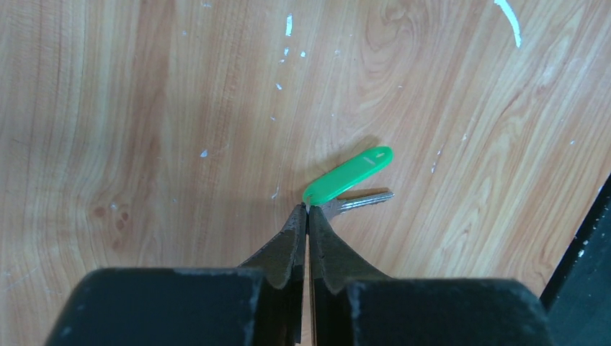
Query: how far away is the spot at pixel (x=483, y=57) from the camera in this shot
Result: 6.1 in
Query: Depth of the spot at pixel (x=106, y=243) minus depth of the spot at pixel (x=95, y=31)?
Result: 1.2 in
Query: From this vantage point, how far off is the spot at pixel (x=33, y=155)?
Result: 5.4 in
